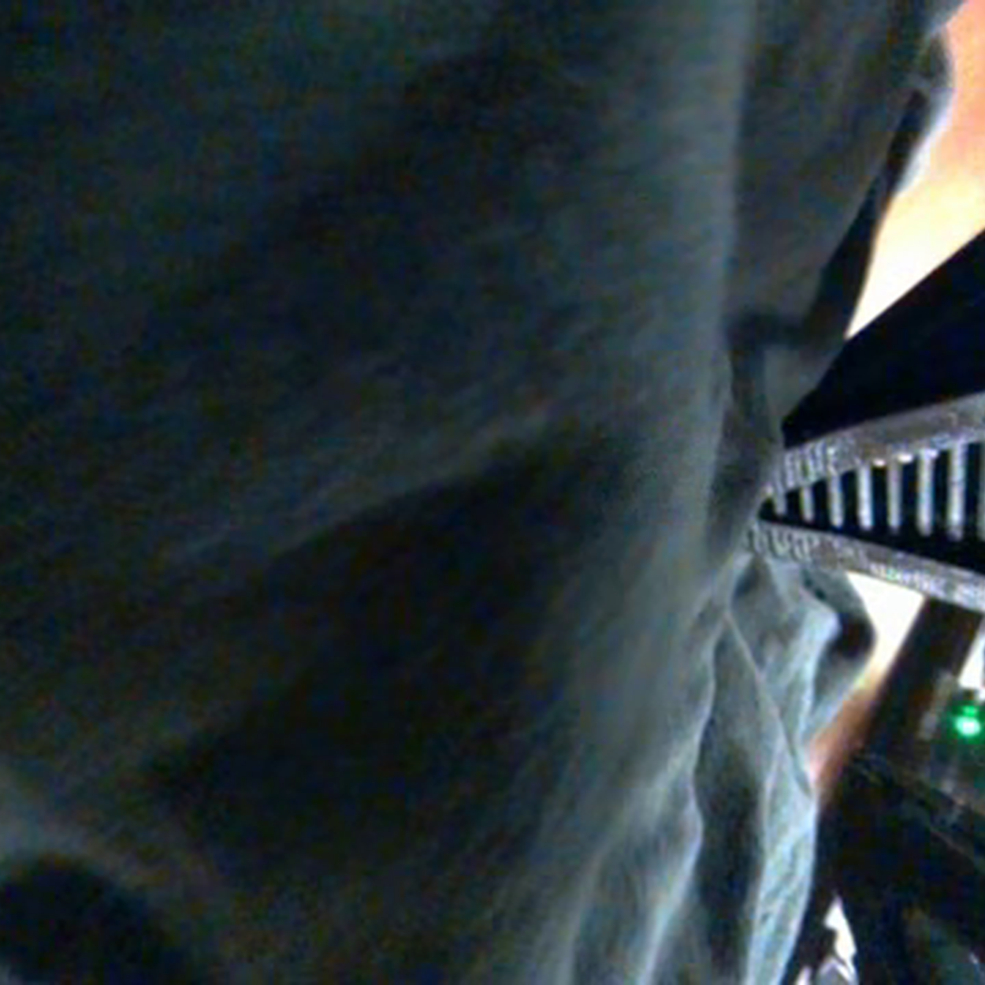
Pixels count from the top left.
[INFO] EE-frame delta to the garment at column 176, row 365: left: 22mm / up: 45mm / forward: 14mm
